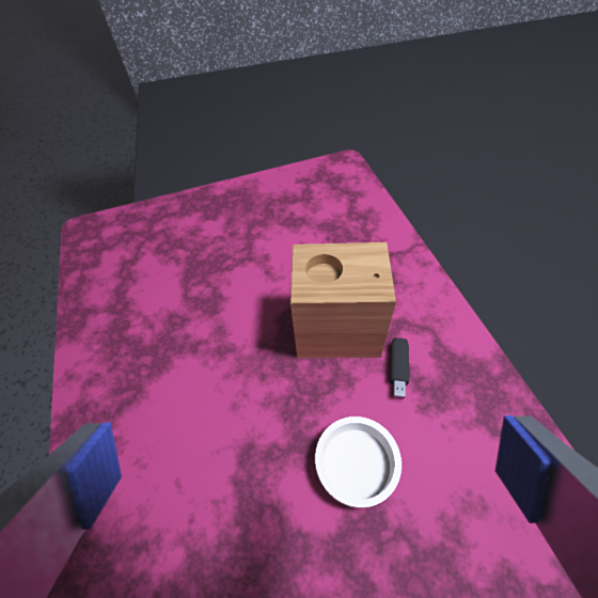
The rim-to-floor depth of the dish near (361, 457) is 0.5 in.
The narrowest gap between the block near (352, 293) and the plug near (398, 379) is 0.3 in.
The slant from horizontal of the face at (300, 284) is 0°.
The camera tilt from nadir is 35°.
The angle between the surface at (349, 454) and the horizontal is 0°.
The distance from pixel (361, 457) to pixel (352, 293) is 4.5 in.
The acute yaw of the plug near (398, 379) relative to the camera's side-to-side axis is 81°.
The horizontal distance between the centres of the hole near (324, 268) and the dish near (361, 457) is 4.4 in.
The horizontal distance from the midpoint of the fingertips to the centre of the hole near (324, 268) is 5.6 in.
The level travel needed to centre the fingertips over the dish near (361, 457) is 1.7 in.
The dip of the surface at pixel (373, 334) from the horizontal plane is 90°.
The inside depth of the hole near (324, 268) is 0.4 in.
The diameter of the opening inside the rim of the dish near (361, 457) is 1.9 in.
